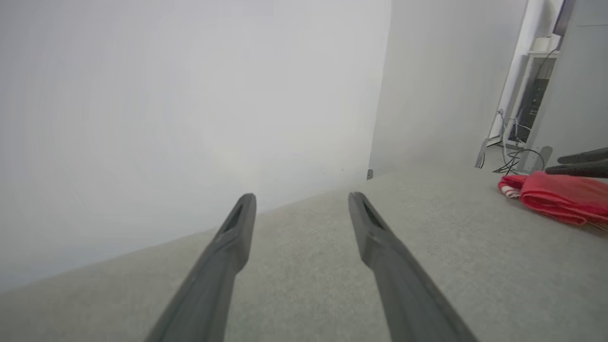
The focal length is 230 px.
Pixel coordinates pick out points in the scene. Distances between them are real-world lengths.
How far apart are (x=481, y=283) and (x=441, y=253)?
0.039 m

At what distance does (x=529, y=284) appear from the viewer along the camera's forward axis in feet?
0.610

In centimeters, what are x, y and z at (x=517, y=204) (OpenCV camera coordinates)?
(28.4, 5.5, 29.6)

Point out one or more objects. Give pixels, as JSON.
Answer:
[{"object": "pale wall", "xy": [190, 94]}]

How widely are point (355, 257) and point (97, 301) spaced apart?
0.718ft

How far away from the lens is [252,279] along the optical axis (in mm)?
197

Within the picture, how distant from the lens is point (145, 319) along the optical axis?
164mm

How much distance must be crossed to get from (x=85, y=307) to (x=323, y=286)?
18.8cm

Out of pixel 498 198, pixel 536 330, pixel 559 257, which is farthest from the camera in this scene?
pixel 498 198

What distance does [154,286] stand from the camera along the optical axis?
19.2 centimetres

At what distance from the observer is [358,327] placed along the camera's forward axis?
157mm

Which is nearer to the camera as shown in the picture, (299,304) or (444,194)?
(299,304)

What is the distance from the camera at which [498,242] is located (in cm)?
23.3

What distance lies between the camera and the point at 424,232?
0.250 metres

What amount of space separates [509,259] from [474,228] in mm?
47

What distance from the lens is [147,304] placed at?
17.6cm

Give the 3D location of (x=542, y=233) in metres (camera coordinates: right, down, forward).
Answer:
(0.262, 0.077, 0.242)

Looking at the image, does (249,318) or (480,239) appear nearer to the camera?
(249,318)
